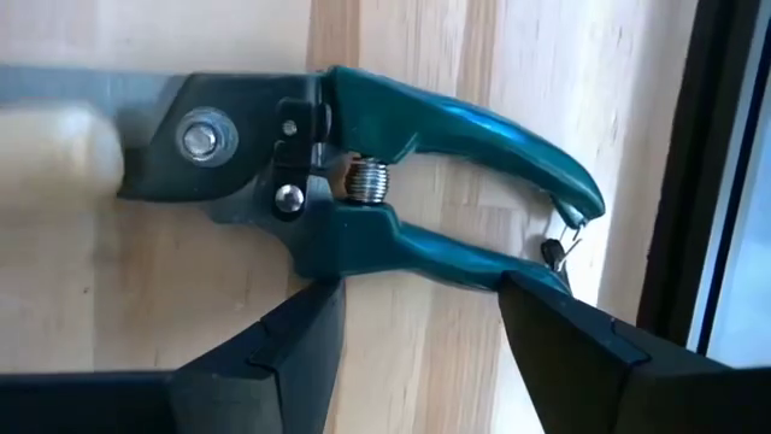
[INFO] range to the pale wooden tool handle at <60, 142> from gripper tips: 3.5 in.
